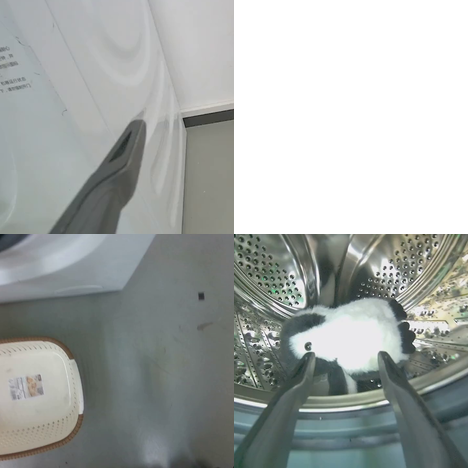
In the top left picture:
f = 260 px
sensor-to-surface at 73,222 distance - 72 mm.
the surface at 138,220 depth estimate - 354 mm.
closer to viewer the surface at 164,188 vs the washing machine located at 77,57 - The washing machine located at 77,57.
